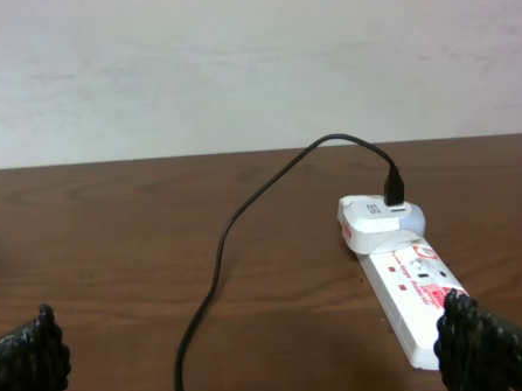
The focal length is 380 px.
[request] left or right of the gripper, the white adapter?
[reply] right
[request] How far ahead along the tool axis is the white adapter from the TCP (inches)? Number only.
[reply] 7
